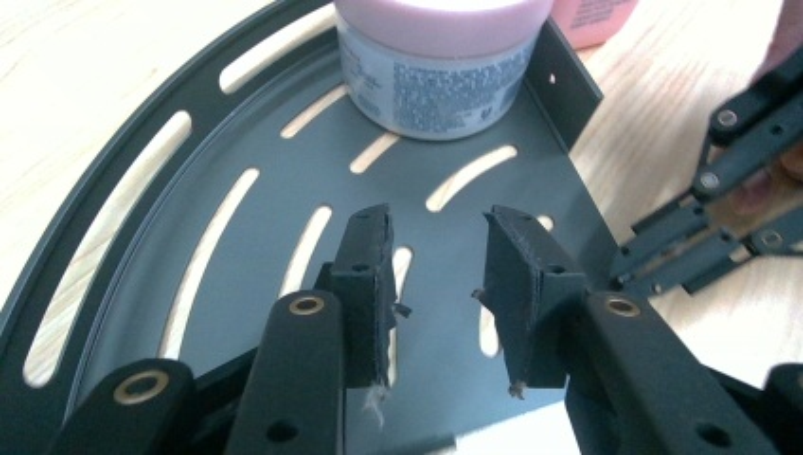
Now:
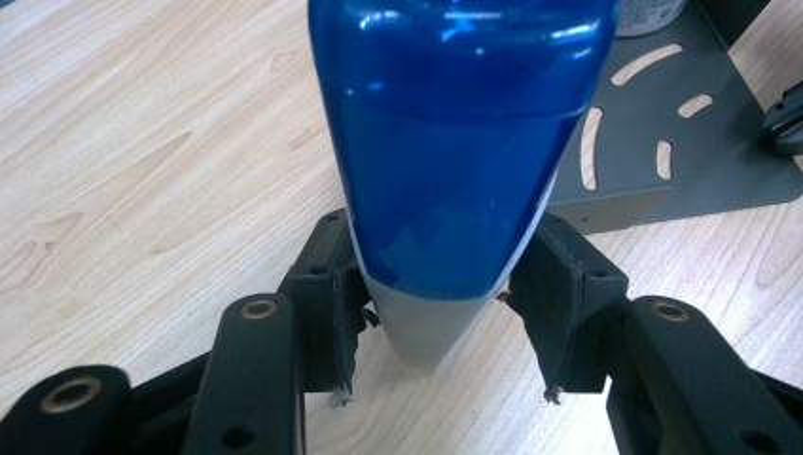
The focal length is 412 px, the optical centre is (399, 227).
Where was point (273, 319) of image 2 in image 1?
on the gripper
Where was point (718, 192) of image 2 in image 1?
hidden
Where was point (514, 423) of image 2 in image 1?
out of view
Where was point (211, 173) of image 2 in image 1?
out of view
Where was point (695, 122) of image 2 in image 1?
hidden
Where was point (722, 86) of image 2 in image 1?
[565, 201]
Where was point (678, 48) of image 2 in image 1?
[512, 151]
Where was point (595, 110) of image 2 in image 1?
[403, 253]
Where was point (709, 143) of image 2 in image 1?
hidden
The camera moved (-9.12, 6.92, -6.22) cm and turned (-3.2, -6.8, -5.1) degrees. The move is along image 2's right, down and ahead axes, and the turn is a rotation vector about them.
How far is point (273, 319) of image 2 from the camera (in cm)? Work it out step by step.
Same point in image 1: it moves with the camera, so can't triangulate
Depth by eye ≈ 7.1 cm
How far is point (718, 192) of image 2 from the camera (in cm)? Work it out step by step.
Same point in image 1: hidden, so can't triangulate
Depth by eye ≈ 21.0 cm
